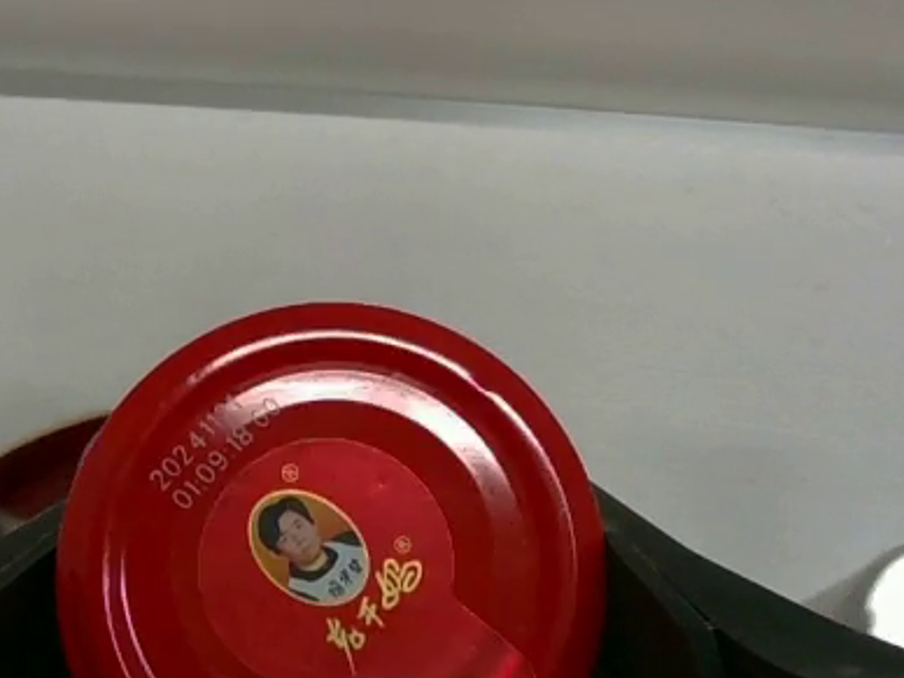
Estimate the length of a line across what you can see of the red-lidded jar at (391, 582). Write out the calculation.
Physical size ≈ 5.9 cm
Opposite edges: (59, 582), (602, 582)
Apparent size = 602 - 59 = 543 px
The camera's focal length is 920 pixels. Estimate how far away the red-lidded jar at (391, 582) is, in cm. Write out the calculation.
Depth = focal length · physical size / apparent size = 920 · 5.9 / 543 = 10.0 cm
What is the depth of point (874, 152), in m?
0.488
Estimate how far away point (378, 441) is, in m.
0.111
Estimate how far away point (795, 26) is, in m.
0.450
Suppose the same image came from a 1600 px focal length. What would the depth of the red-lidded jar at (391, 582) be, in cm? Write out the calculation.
Depth = focal length · physical size / apparent size = 1600 · 5.9 / 543 = 17.4 cm
